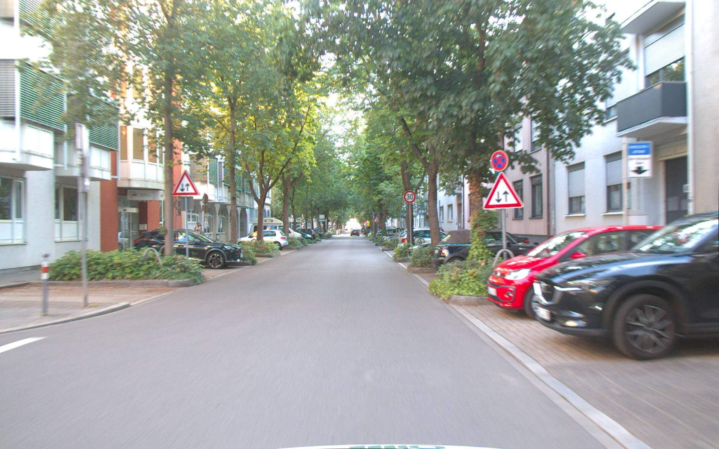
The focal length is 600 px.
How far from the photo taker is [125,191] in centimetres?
3014

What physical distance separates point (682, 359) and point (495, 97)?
21.4 feet

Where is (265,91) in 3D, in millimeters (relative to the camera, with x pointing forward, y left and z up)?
(16022, 2654, 3260)

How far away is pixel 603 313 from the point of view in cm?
681

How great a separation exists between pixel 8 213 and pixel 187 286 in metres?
9.29

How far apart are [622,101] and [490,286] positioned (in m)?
9.96

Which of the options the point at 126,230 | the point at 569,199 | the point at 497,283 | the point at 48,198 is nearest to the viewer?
the point at 497,283

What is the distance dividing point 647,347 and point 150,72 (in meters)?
13.6

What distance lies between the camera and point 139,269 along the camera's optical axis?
17.1m

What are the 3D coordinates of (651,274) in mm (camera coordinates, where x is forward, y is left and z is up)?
(6805, -3219, -575)

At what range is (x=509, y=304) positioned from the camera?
33.1ft

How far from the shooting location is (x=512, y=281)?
10127mm

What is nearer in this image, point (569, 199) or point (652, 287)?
point (652, 287)

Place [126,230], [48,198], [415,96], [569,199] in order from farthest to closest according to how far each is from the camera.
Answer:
1. [126,230]
2. [569,199]
3. [48,198]
4. [415,96]

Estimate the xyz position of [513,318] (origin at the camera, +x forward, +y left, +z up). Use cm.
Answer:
(1013, -249, -156)

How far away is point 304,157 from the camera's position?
37.8 meters

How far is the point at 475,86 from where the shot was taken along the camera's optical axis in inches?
528

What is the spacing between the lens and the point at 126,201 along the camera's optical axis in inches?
1319

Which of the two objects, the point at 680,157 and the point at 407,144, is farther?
the point at 407,144

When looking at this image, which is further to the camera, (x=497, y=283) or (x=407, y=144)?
(x=407, y=144)

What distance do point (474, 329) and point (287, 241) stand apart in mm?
37996

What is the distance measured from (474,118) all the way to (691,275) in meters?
6.39

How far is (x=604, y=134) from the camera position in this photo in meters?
20.8
